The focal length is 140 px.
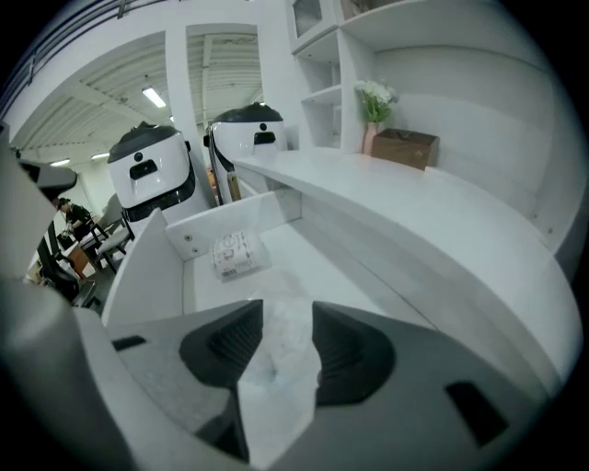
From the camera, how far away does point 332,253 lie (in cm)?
24.1

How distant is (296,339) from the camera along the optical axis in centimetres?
13.7

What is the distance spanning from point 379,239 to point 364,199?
3.30 inches

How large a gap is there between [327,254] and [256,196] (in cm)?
17.5

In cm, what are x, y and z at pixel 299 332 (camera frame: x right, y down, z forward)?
(1.3, 11.6, 14.4)

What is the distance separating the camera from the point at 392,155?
340mm

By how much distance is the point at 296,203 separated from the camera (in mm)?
311

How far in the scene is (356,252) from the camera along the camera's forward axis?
0.719ft

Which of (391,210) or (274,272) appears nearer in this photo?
(391,210)

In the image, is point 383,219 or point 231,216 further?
point 231,216

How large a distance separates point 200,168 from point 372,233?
1.513 meters

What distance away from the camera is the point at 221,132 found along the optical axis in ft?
2.495

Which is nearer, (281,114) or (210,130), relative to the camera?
(210,130)

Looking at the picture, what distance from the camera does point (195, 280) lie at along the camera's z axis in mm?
209

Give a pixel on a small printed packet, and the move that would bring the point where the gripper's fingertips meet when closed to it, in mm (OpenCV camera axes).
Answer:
[232, 254], offset (-75, -24, 89)

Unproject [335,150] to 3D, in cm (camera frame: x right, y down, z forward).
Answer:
(20.4, -36.4, 52.9)

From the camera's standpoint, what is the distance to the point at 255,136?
2.592 feet

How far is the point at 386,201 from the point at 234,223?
0.248 metres
